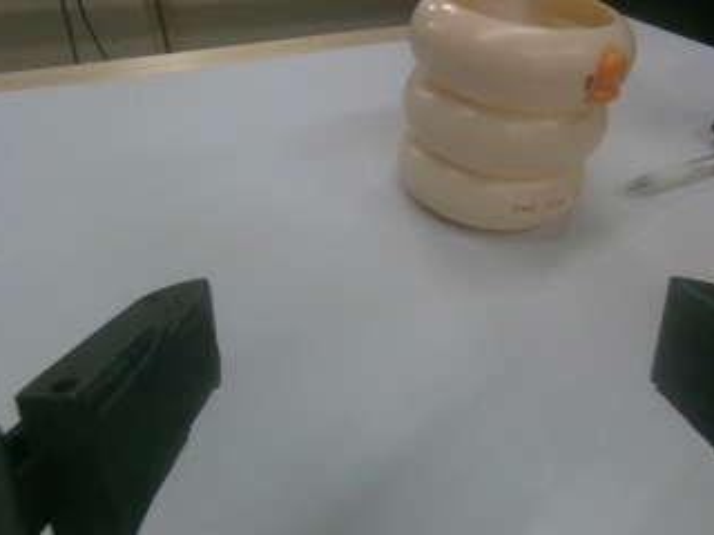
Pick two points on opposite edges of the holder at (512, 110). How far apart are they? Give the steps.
True span ≈ 9.4 cm
Opposite edges: (405, 103), (605, 121)
Span in the image = sqrt((605 - 405)^2 + (121 - 103)^2) = 201 px
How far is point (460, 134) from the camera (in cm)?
21.9
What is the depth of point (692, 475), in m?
0.164
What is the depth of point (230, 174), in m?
0.271
